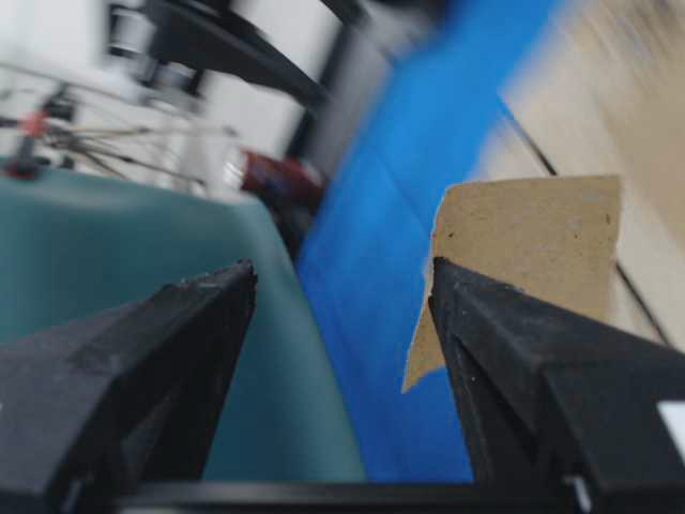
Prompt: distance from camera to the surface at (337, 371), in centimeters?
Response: 60.1 centimeters

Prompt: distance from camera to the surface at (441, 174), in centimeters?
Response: 52.4 centimeters

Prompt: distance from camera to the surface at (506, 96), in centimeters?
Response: 46.8 centimeters

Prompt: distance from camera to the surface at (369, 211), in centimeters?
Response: 61.5 centimeters

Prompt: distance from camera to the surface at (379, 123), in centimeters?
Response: 63.3 centimeters

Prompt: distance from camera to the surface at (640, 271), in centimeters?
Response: 24.6 centimeters

